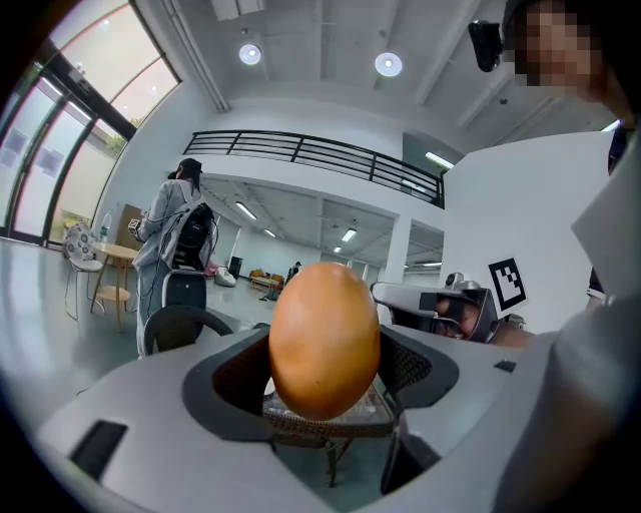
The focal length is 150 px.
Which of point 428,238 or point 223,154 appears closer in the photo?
point 223,154

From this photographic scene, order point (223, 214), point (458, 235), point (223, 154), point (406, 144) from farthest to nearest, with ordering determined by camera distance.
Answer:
point (223, 214) > point (406, 144) > point (223, 154) > point (458, 235)

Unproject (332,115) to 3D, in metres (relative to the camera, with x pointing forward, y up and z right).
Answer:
(2.785, 3.281, 0.240)

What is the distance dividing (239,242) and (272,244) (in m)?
1.624

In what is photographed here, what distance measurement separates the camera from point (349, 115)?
279.2 centimetres

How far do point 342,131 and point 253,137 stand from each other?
1.920 meters

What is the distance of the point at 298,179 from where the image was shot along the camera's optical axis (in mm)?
2350

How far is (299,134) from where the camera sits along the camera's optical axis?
2.586 meters

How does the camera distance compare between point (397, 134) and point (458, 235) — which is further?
point (397, 134)

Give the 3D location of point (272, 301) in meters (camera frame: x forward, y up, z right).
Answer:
(4.750, -1.497, -1.609)

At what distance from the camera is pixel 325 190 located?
2337 millimetres

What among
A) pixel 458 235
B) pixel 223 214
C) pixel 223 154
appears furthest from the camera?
pixel 223 214

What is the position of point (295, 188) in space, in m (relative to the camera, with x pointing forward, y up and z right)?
(2.449, 1.149, -0.442)

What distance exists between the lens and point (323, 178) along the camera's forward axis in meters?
2.350

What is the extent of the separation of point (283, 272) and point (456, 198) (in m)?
6.650

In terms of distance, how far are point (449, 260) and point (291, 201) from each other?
3.419 metres

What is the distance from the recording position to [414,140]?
9.902 ft

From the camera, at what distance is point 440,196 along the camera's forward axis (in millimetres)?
2586

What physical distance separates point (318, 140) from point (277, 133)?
0.894 metres

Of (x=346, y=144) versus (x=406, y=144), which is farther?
(x=406, y=144)

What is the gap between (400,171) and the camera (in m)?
2.653

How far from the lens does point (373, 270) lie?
6.632 meters

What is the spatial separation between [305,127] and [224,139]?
1.889 meters
